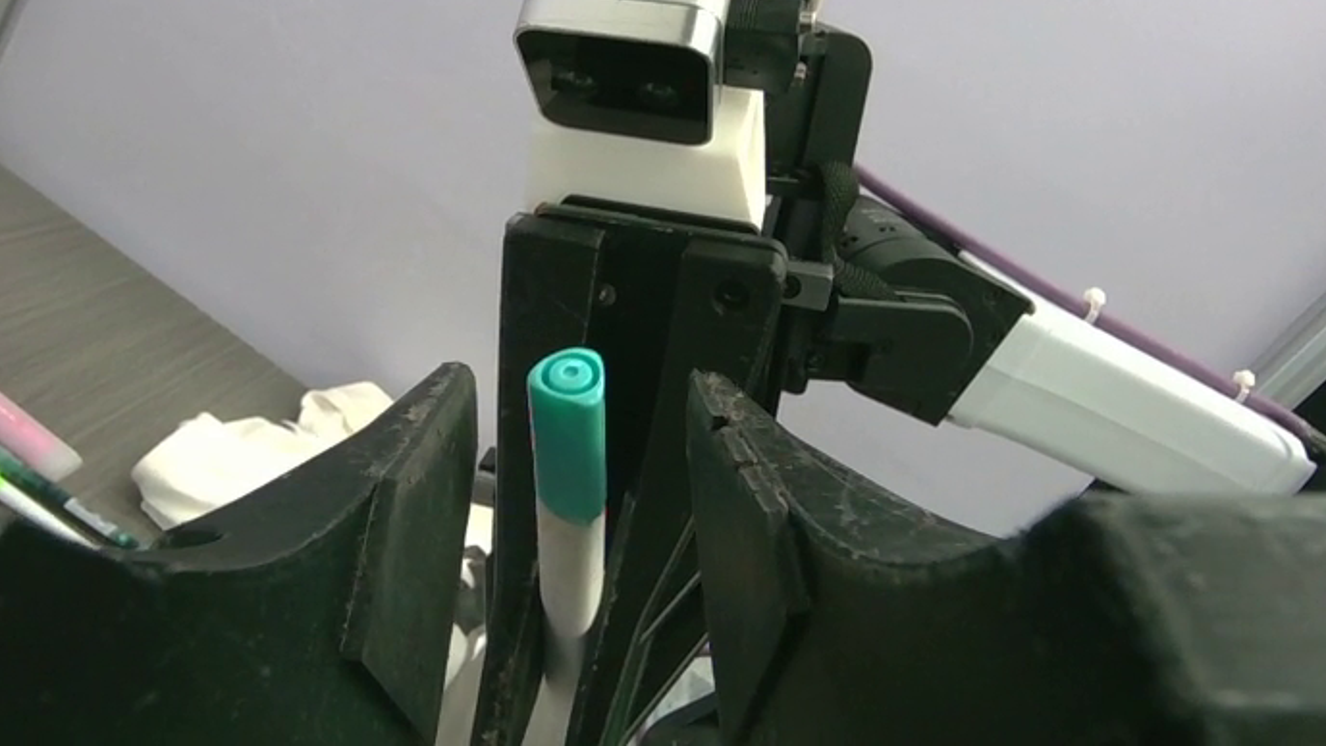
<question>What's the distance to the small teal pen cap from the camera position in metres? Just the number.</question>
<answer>0.131</answer>
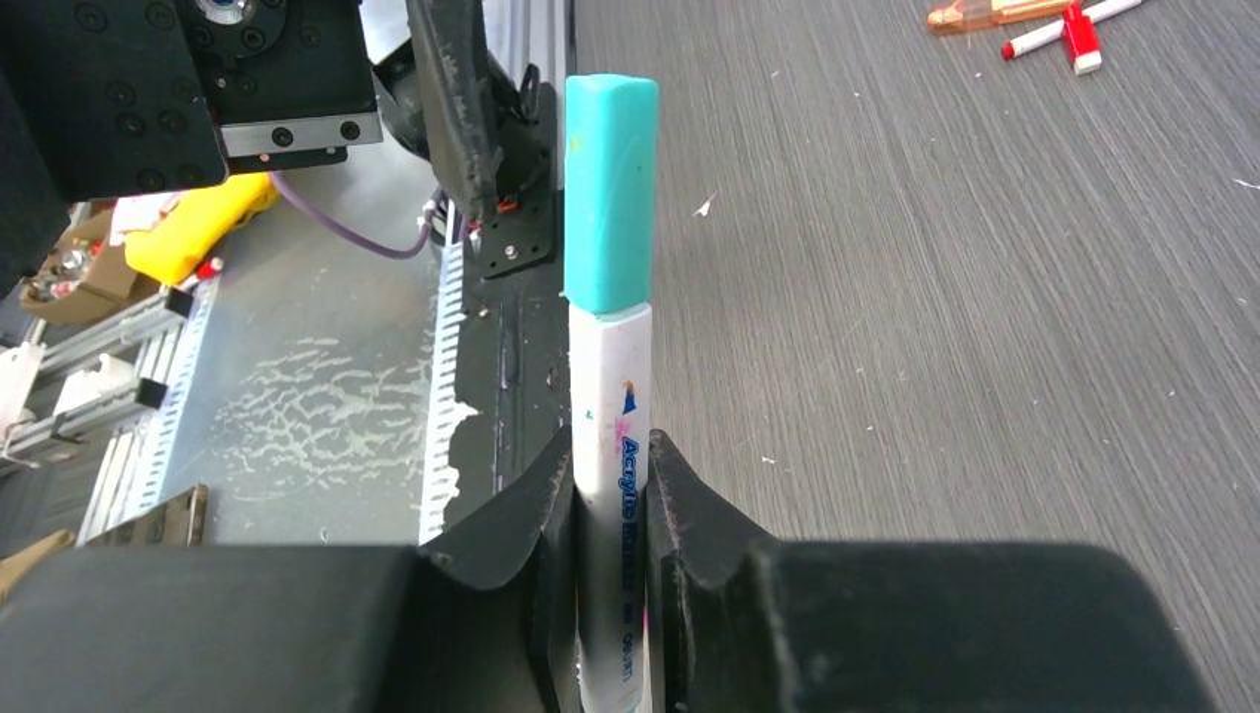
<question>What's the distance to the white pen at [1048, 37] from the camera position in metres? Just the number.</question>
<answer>0.380</answer>
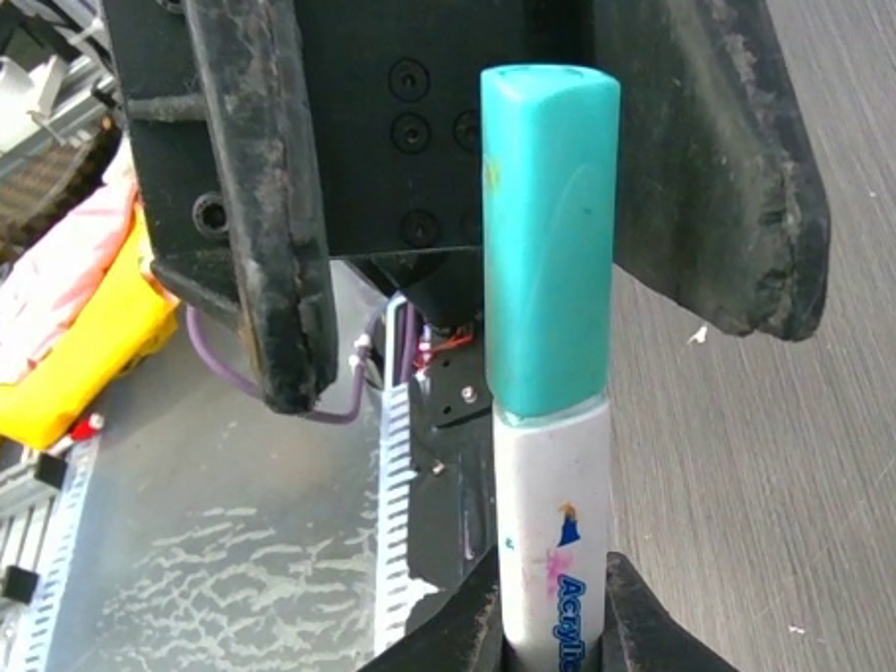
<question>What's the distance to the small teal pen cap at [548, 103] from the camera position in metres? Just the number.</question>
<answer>0.069</answer>
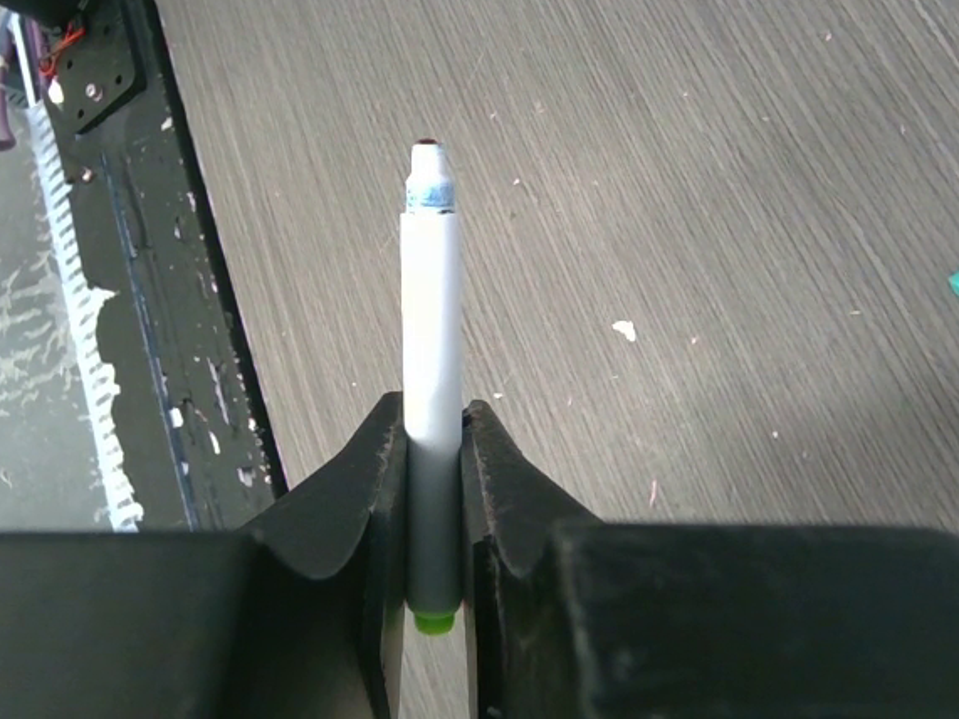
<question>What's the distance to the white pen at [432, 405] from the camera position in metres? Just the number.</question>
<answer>0.113</answer>
